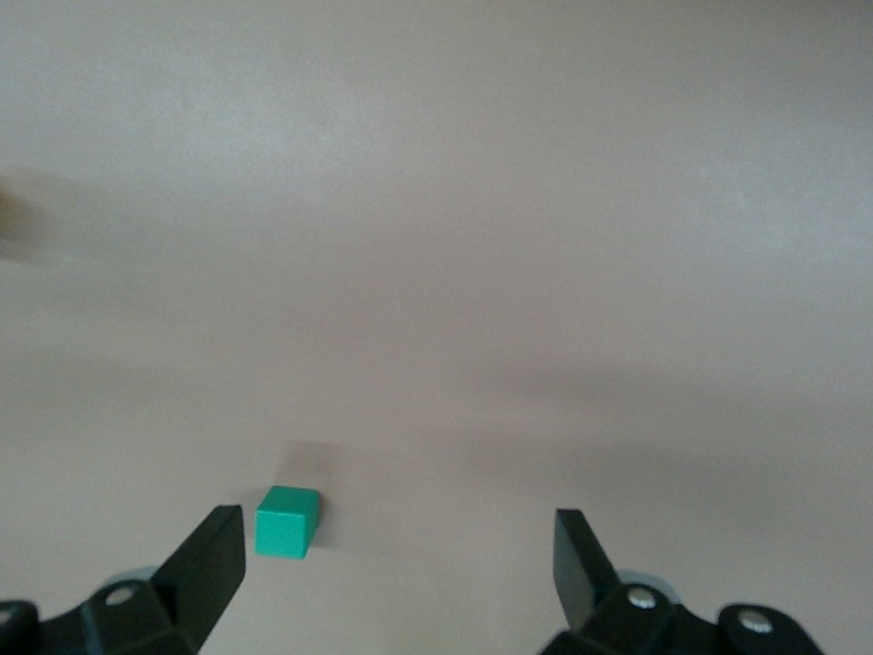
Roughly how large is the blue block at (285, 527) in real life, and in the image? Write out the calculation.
Real size ~ 6.5 cm
Endpoints: (283, 555), (289, 487)
Apparent size = sqrt((289 - 283)**2 + (555 - 487)**2) = 68 px
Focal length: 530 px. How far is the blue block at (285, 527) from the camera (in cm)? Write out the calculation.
Depth = focal length * real size / apparent size = 530 * 6.5 / 68 = 50.7 cm
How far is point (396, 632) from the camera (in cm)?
58.4
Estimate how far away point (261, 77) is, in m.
0.472
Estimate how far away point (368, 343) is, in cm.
51.9
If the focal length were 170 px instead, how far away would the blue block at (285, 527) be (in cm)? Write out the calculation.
Depth = focal length * real size / apparent size = 170 * 6.5 / 68 = 16.2 cm
